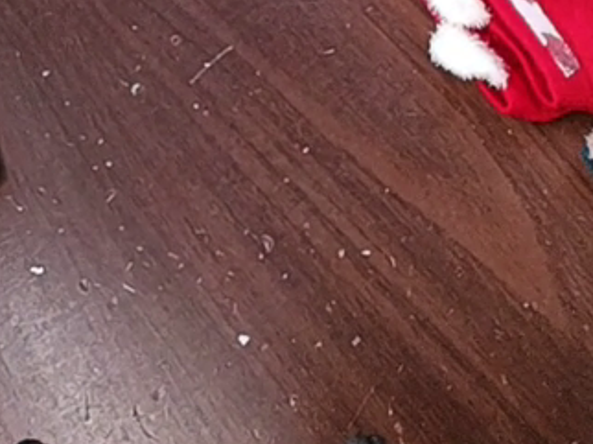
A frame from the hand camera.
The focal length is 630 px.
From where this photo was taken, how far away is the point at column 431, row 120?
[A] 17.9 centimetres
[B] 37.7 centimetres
A
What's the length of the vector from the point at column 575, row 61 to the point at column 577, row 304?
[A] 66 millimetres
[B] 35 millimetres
A
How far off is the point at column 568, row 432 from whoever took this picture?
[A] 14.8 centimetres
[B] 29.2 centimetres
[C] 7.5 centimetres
A
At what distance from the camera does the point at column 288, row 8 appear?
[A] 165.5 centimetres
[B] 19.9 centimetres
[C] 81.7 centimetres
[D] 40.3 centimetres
B
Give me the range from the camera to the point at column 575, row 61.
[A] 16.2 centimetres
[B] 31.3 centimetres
A
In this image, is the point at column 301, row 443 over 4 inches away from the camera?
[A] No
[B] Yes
B
